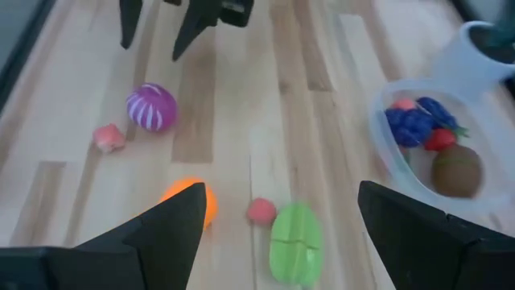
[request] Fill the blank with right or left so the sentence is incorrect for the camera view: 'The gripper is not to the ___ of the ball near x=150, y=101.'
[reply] right
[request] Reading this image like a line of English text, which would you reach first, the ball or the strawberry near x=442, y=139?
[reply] the ball
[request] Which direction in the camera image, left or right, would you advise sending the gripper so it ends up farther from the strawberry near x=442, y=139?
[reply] left
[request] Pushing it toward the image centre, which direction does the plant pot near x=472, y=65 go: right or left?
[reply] left
